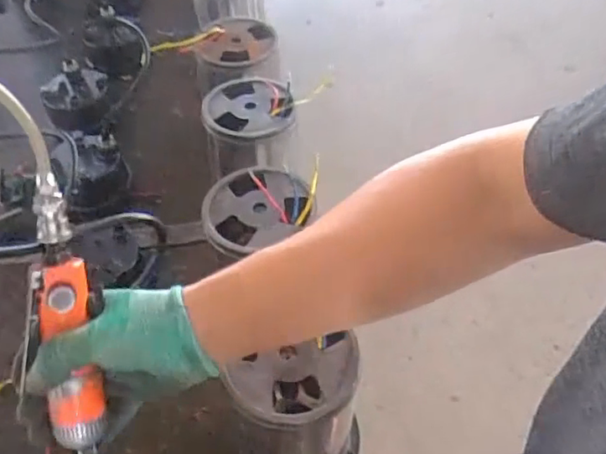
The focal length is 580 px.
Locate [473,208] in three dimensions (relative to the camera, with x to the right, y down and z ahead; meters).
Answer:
(0.114, -0.014, 0.409)

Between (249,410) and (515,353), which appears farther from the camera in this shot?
(515,353)

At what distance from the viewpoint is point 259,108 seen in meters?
0.700

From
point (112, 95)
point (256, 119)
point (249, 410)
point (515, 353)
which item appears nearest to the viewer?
point (249, 410)

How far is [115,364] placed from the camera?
40.3 centimetres

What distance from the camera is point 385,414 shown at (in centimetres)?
144.0

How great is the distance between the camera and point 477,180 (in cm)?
40.8

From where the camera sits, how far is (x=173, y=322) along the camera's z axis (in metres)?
0.401

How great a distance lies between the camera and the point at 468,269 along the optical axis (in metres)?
0.424

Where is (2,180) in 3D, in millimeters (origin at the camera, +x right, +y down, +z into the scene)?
(-470, -73, 871)

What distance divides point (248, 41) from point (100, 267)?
0.368 metres

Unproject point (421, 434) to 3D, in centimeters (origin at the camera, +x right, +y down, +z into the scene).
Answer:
(27.4, 49.2, 143.4)

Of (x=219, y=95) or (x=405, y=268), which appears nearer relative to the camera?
(x=405, y=268)

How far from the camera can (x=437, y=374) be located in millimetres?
1457

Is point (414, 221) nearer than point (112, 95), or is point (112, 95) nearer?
point (414, 221)

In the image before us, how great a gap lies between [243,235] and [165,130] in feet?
1.545

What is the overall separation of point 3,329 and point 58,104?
15.66 inches

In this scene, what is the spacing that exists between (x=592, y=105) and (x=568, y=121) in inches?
0.58

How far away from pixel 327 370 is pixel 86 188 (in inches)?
19.41

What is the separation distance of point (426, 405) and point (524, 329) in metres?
0.302

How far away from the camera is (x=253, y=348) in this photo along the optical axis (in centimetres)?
44.2

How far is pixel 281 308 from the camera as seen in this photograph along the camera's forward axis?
43.6 cm

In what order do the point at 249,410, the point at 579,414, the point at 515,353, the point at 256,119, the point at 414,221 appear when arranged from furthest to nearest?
the point at 515,353, the point at 256,119, the point at 249,410, the point at 414,221, the point at 579,414
